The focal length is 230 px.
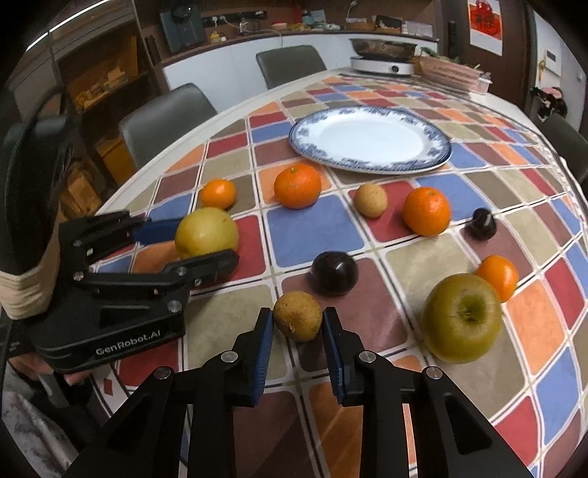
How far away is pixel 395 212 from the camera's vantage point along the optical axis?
0.591 feet

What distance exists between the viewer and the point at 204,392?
57 mm

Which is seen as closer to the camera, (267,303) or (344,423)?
(344,423)

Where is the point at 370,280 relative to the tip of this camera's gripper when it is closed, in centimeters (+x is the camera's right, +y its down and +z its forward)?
(4.8, -1.8, 1.8)

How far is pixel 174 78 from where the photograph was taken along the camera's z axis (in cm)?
64.4

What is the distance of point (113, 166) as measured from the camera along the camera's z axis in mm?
697

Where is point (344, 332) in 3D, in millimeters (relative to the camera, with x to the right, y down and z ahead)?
(21, 35, 95)

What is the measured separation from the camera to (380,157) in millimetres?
228

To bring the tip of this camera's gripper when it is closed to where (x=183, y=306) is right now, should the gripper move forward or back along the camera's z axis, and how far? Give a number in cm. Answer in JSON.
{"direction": "back", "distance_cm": 3.5}

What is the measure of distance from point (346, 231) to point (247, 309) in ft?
0.312

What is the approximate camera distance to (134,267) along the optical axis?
191mm

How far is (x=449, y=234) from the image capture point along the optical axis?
0.516 feet

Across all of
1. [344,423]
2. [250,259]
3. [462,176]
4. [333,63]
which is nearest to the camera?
[344,423]

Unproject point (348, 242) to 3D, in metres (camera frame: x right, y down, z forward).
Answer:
(0.038, -0.008, 0.169)

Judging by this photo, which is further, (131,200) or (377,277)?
(131,200)

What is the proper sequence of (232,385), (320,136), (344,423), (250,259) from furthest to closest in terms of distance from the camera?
(320,136)
(250,259)
(344,423)
(232,385)

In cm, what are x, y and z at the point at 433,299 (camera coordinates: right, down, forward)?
(7.0, 2.3, 9.9)

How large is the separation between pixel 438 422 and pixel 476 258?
14.9cm

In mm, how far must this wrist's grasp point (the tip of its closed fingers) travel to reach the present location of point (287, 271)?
41

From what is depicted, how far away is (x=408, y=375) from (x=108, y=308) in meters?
0.123

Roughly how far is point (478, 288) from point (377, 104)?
0.416m

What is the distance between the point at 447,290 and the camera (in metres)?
0.094

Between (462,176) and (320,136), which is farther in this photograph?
(320,136)

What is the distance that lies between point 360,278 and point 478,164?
0.248 meters

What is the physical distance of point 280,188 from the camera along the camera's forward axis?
18.3 cm

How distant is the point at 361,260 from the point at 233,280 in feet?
0.310

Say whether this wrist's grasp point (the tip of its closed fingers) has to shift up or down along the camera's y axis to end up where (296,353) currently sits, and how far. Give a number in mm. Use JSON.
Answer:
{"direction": "down", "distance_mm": 23}
